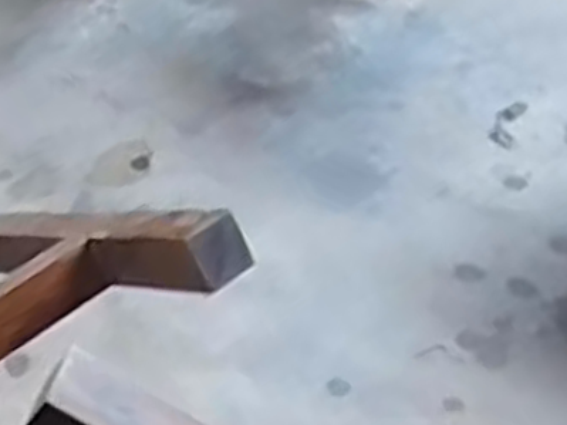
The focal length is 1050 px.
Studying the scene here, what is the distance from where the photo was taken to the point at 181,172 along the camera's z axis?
1.147 meters

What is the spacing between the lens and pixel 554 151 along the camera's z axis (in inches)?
47.00

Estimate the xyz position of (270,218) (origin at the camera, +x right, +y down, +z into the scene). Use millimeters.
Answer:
(-16, 6, 1100)

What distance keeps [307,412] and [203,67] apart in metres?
0.551

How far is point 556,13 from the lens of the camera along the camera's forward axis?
1.413 metres

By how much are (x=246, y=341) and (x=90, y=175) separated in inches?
11.47

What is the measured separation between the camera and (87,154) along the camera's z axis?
3.815 feet

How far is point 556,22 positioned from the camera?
1.401m

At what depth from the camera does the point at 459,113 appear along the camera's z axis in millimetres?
1239

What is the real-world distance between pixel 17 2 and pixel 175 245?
2.972ft

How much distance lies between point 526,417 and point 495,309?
126 mm

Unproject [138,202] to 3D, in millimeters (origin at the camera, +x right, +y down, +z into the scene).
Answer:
(-157, -11, 1112)

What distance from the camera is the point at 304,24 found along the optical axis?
140.6 centimetres

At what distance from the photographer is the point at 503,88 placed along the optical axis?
4.282ft

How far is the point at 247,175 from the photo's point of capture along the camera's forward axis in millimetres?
1146

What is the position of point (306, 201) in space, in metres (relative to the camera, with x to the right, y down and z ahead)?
(0.020, -0.012, 1.122)
